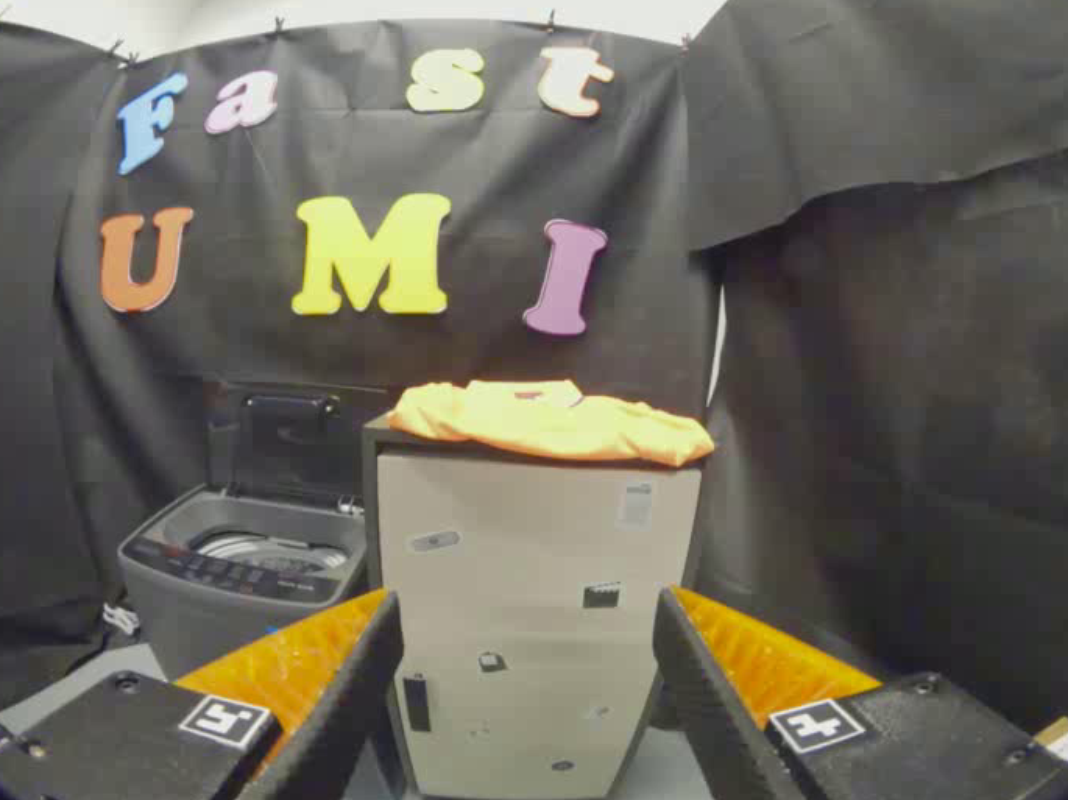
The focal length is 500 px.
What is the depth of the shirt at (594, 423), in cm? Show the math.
True span: about 35.5 cm
Opposite edges: (393, 407), (707, 432)
Span in pixels = sqrt((707 - 393)^2 + (432 - 407)^2) = 315 px
Depth = focal length * true span / span in pixels = 500 * 35.5 / 315 = 56.3 cm
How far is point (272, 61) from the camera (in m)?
0.899
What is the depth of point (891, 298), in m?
0.554
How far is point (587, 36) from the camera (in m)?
0.999
